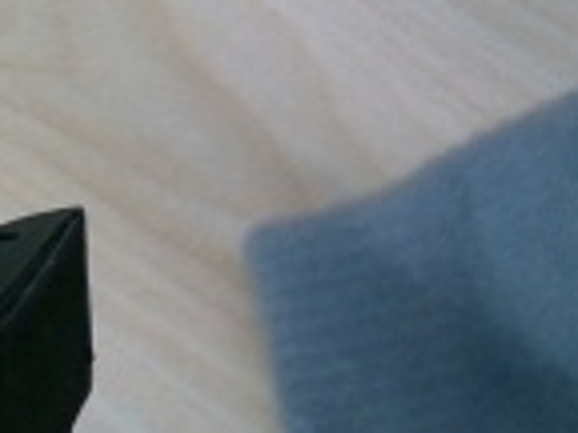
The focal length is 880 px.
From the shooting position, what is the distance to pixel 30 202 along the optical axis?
0.166m

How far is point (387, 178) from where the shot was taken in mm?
155

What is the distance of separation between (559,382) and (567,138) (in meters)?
0.038

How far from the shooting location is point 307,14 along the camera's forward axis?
16.4 centimetres

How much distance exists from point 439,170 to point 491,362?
0.032 m

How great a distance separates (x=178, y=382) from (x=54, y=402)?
0.069 metres

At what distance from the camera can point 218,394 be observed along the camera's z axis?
0.153m

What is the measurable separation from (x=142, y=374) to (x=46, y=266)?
0.074 m

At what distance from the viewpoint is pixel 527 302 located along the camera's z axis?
13.3cm

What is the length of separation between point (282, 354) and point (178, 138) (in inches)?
1.95

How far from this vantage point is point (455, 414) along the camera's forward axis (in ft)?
0.431

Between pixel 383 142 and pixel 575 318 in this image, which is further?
pixel 383 142

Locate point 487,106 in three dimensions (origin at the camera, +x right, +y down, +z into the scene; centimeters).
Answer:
(3.5, -2.0, 15.4)

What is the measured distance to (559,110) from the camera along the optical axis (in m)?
0.142

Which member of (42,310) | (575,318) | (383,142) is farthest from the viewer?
(383,142)

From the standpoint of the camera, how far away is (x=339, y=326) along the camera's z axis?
0.136 metres

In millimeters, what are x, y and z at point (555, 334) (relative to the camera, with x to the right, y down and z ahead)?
(40, 18, 132)

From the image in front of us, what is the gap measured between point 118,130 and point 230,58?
0.083ft

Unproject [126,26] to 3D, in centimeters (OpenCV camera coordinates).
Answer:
(-3.2, -3.7, 17.0)

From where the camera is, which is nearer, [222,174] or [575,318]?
[575,318]

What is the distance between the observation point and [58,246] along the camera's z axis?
0.293ft

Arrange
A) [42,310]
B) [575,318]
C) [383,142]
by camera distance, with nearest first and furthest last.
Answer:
1. [42,310]
2. [575,318]
3. [383,142]
